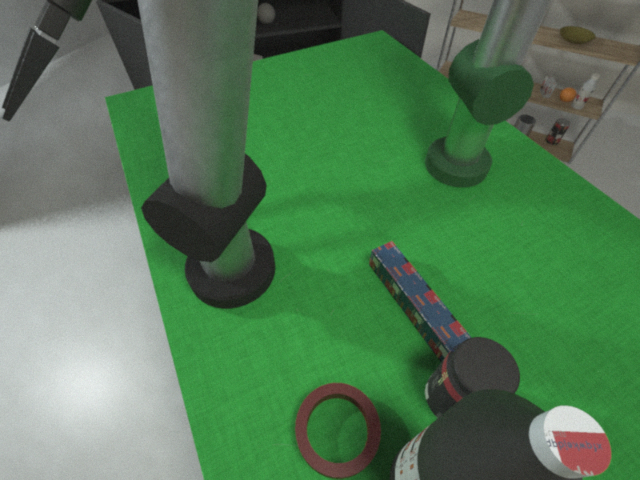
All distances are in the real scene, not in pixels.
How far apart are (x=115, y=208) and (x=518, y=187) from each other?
1.607m

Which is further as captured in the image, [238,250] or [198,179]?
[238,250]

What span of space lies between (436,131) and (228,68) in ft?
2.156

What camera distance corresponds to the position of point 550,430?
0.586 ft

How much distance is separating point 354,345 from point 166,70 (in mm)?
411

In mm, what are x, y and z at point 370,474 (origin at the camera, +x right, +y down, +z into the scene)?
(59, 278, 429)

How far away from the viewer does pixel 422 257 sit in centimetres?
61.7

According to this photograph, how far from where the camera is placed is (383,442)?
449 millimetres

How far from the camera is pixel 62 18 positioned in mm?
492

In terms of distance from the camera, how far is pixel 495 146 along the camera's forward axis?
0.795 m

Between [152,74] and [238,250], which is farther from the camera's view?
[238,250]

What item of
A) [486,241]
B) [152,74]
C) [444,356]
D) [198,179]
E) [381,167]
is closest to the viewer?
[152,74]

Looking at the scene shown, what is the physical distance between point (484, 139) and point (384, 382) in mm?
463

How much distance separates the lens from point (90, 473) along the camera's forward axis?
103.0 cm

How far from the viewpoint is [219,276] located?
0.536 metres

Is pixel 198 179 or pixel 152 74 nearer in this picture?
pixel 152 74

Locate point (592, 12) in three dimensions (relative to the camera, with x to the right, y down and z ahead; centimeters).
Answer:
(138.4, -115.6, 184.5)

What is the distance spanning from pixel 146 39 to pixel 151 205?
0.189 m

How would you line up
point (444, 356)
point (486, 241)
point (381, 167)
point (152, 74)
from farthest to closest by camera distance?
point (381, 167) → point (486, 241) → point (444, 356) → point (152, 74)

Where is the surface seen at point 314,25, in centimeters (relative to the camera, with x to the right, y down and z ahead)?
(-2.2, -79.2, 133.9)

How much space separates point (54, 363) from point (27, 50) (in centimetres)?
111.8

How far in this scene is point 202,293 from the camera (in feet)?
1.767

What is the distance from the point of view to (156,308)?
4.396 feet
